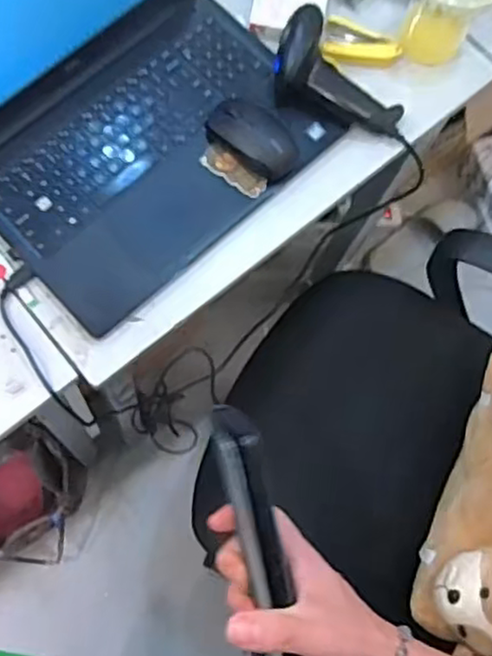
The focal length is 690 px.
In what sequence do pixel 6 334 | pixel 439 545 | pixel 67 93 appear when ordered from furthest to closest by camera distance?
pixel 439 545 → pixel 67 93 → pixel 6 334

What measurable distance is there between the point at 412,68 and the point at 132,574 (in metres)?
1.029

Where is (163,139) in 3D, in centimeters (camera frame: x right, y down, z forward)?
(-9.6, -20.7, 76.3)

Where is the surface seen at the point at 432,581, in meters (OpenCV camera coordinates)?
(0.224, 0.316, 0.882)

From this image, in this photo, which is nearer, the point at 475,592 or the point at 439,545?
the point at 475,592

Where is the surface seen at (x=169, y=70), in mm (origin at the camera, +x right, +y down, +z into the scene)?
(-92, -292, 791)

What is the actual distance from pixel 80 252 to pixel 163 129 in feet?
0.554

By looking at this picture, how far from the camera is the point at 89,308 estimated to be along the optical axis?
710 millimetres

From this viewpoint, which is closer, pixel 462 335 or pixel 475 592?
pixel 475 592

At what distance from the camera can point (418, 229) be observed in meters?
1.541

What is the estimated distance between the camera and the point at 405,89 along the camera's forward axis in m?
0.832

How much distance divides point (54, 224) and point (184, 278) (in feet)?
0.499

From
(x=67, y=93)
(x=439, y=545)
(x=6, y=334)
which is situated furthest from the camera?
(x=439, y=545)

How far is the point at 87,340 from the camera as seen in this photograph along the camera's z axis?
0.703m

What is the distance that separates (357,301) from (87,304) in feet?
1.413

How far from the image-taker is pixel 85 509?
4.439 ft

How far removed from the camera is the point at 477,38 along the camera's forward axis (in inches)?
33.28

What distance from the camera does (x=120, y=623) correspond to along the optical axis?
1.328 metres

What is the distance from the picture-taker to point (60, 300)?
711mm

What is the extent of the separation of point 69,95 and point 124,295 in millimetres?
240

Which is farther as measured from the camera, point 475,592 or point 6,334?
point 475,592

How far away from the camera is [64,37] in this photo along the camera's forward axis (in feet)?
2.424

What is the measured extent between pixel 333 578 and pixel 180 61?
1.972ft
